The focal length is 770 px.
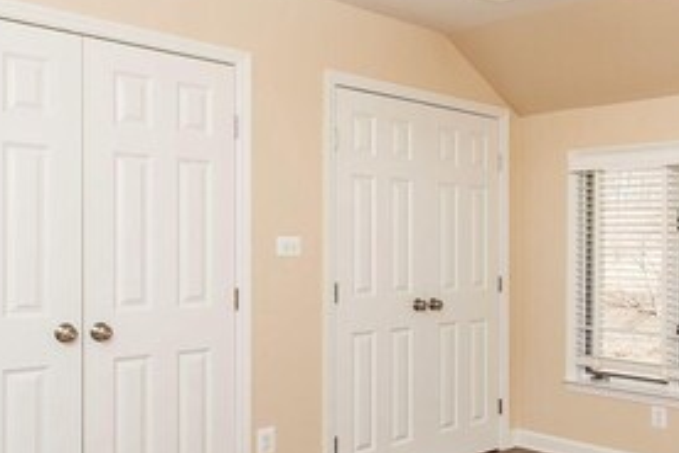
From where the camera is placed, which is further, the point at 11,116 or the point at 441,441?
the point at 441,441

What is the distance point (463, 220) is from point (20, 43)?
2.43 m

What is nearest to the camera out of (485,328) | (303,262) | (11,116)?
(11,116)

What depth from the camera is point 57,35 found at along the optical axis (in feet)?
10.7

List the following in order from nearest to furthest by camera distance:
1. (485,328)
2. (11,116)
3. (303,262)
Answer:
(11,116), (303,262), (485,328)

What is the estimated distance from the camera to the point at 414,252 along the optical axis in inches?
171

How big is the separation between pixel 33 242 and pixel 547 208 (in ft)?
9.39

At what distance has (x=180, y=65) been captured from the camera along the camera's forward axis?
3.55 meters

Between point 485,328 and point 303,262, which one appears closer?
point 303,262

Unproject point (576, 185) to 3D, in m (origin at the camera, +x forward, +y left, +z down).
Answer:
(4.56, -1.47, -0.25)

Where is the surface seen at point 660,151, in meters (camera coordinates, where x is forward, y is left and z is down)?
(4.08, -1.81, -0.43)

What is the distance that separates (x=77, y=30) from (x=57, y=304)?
106 cm

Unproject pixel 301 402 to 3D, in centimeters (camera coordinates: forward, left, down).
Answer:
(387, 17, 87)

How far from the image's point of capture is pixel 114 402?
11.1 feet

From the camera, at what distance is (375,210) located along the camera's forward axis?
4.18 m

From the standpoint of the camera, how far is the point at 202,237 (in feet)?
11.8

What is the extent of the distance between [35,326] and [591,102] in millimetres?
3073

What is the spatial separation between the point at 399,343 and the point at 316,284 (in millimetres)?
666

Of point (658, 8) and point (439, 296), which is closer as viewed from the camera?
point (658, 8)

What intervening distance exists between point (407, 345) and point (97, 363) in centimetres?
165

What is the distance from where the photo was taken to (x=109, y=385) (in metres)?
3.35

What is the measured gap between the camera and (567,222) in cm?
458

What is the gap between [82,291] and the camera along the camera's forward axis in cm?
329
